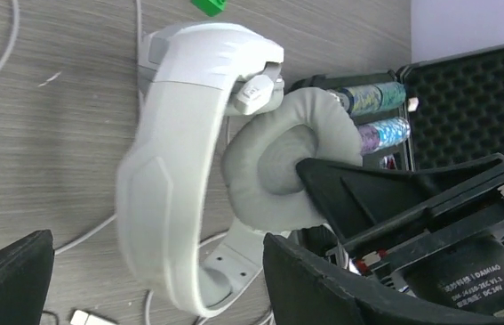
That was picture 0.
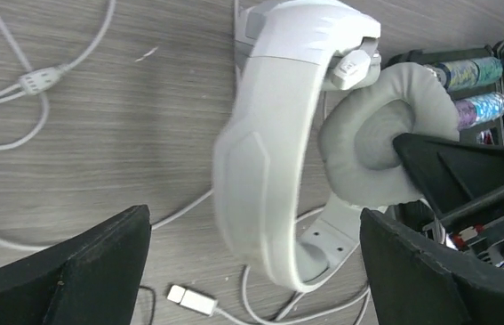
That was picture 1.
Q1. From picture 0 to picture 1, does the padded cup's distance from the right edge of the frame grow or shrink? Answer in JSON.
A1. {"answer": "shrink"}

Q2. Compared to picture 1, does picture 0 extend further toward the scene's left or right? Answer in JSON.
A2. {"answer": "right"}

